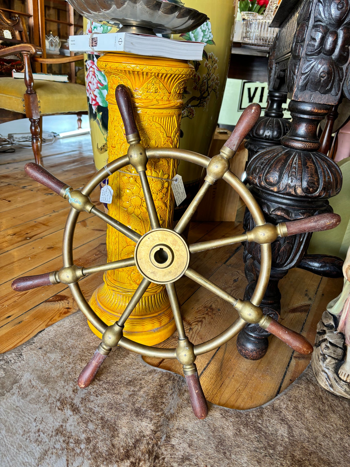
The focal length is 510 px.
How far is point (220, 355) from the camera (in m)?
1.201
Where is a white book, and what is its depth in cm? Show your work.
Pixel: (137, 45)
Opposite edges: (69, 40), (202, 50)
Apparent size = √((202 − 69)² + (50 − 40)²) = 133 px
Real size ≈ 26.0 cm
Distance from the camera = focal length × real size / apparent size = 510 × 26.0 / 133 = 99.7 cm
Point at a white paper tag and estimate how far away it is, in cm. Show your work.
Pixel: (178, 189)
Opposite edges: (177, 175), (180, 204)
Apparent size = √((180 − 177)² + (204 − 175)²) = 29 px
Real size ≈ 6.4 cm
Distance from the camera = focal length × real size / apparent size = 510 × 6.4 / 29 = 112.6 cm
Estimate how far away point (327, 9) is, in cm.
89.7
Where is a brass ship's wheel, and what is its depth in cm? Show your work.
Pixel: (171, 250)
Opposite edges: (117, 87), (299, 351)
Apparent size = √((299 − 117)² + (351 − 87)²) = 321 px
Real size ≈ 61.9 cm
Distance from the camera = focal length × real size / apparent size = 510 × 61.9 / 321 = 98.3 cm
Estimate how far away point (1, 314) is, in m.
1.262
